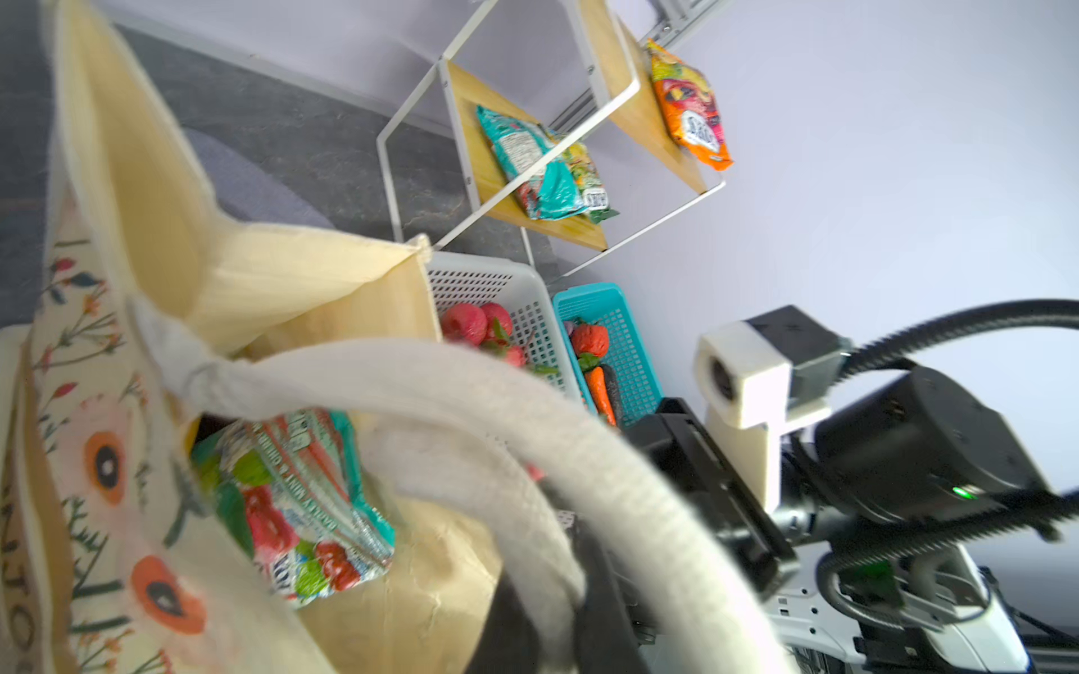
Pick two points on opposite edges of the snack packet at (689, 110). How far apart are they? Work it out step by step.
Real span ≈ 15.0 cm
Edge pixels: (670, 53), (709, 165)
Apparent span = sqrt((709 - 670)^2 + (165 - 53)^2) = 119 px
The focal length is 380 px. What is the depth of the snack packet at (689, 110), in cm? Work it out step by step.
Depth = focal length * real span / apparent span = 380 * 15.0 / 119 = 47.9 cm
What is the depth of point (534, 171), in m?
0.389
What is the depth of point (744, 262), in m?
0.679
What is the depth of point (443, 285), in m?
0.470
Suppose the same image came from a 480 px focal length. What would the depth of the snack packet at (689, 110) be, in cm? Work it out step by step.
Depth = focal length * real span / apparent span = 480 * 15.0 / 119 = 60.5 cm
